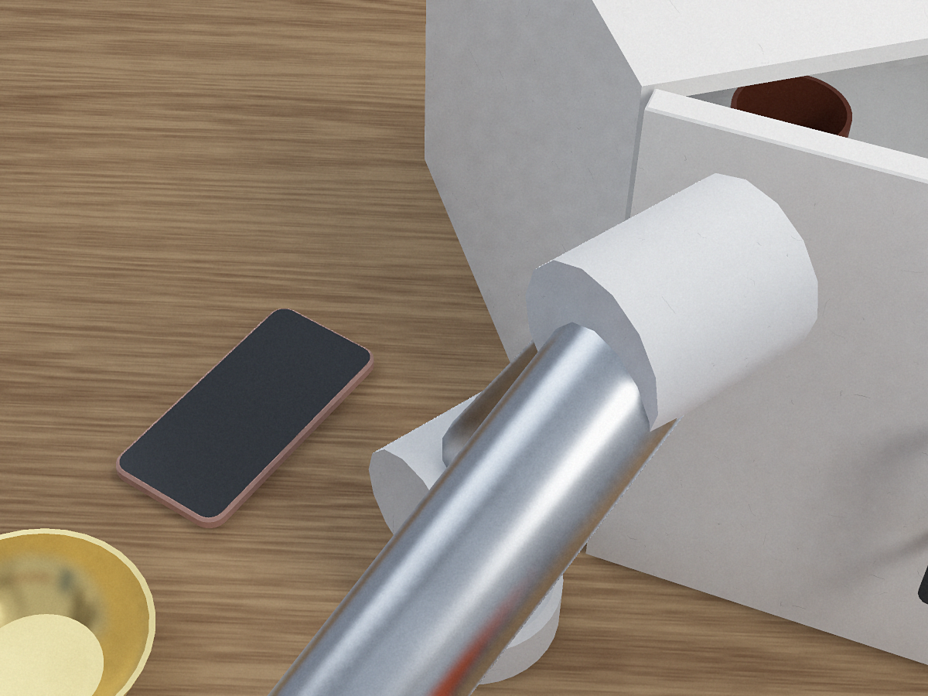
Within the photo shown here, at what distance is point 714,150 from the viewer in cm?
66.0

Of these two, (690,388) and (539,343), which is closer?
(690,388)

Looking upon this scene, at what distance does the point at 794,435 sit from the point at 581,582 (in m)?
0.16

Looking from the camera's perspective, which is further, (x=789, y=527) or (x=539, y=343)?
(x=789, y=527)

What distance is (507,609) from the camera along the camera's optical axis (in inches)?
21.24

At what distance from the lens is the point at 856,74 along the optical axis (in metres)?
1.14

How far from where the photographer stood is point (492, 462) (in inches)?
21.46

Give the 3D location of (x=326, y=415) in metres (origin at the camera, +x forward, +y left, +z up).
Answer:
(0.930, 0.075, -0.037)

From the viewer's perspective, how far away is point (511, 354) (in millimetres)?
958

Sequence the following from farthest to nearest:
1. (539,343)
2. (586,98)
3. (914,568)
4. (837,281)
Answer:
(914,568) > (586,98) > (837,281) > (539,343)

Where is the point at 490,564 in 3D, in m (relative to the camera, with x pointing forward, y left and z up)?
(0.535, -0.008, -0.068)

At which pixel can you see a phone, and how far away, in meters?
[244,417], 0.921 meters

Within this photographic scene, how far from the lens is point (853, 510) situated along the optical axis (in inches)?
30.47

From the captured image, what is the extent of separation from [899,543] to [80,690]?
0.39m

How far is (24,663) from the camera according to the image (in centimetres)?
81.7

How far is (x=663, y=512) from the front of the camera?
2.707 ft

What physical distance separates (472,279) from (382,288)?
5.4 centimetres

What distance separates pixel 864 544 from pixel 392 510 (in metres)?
0.22
